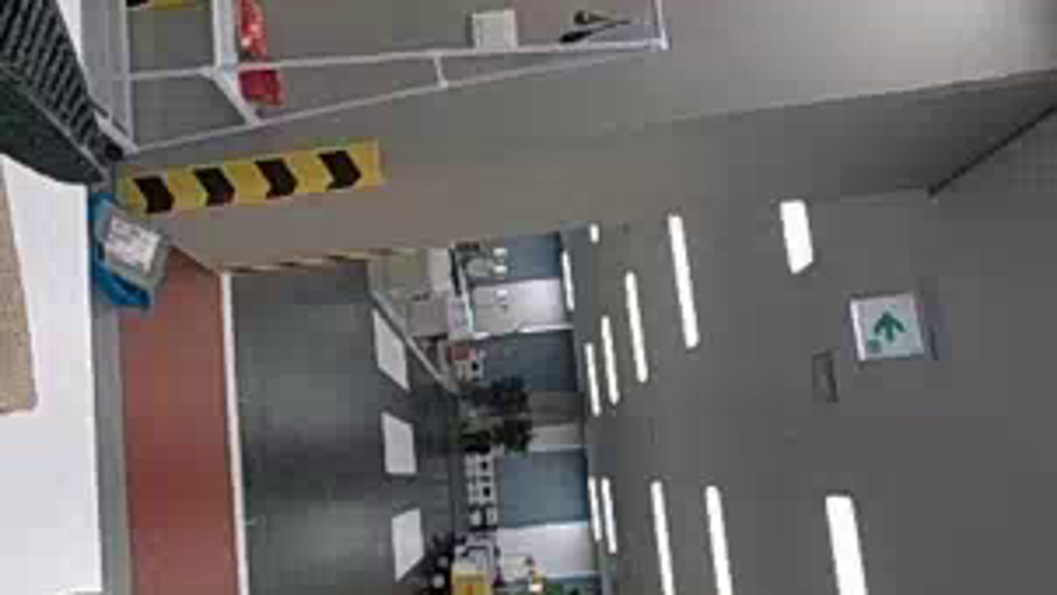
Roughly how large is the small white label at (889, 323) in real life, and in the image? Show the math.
Physical size ~ 23.7 cm
Edges: (889, 295), (889, 358)
Apparent size = 358 - 295 = 63 px
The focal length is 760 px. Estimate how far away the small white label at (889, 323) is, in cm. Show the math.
Depth = focal length * physical size / apparent size = 760 * 23.7 / 63 = 285.9 cm
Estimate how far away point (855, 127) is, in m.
2.170
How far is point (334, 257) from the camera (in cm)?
292.9
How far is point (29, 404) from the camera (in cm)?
36.6
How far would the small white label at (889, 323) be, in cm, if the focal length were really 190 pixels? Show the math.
Depth = focal length * physical size / apparent size = 190 * 23.7 / 63 = 71.5 cm
